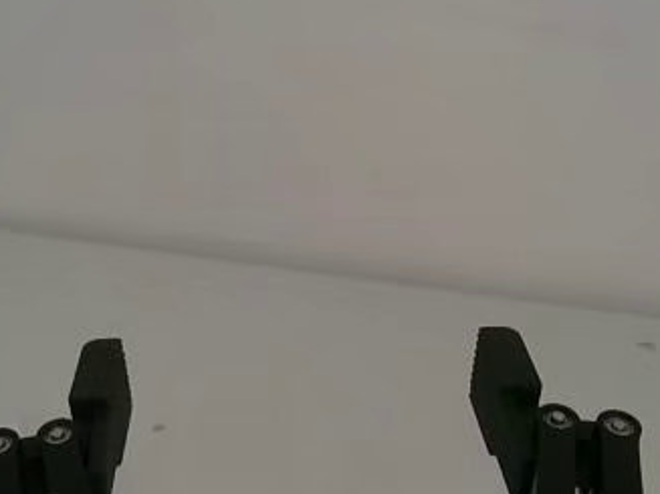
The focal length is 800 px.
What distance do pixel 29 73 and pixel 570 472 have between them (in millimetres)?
418

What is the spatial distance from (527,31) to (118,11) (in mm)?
220

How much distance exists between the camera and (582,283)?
0.490 m

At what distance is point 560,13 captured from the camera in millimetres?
412

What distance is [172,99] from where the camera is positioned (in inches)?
18.15

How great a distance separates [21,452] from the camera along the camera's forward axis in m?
0.138

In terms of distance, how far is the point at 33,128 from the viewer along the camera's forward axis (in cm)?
48.2

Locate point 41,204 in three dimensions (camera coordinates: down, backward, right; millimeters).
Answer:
(-28, -510, -190)

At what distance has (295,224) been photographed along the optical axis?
494 mm

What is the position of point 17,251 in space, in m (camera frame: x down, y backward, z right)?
(0.002, -0.481, -0.195)

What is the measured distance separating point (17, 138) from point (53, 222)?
61mm

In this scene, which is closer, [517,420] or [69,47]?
[517,420]

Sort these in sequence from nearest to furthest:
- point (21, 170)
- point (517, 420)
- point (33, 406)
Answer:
point (517, 420) < point (33, 406) < point (21, 170)

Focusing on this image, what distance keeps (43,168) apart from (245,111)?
141mm

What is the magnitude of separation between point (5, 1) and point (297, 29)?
6.65 inches

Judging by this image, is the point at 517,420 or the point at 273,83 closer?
the point at 517,420

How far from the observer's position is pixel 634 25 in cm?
41.2

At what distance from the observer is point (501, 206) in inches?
18.57

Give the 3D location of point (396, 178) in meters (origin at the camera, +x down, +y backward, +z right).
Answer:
(-0.040, -0.471, 0.038)

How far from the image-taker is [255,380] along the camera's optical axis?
0.397 m

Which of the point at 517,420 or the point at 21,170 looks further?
the point at 21,170

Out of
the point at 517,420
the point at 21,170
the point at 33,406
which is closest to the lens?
the point at 517,420

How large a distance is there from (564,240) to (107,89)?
283 millimetres
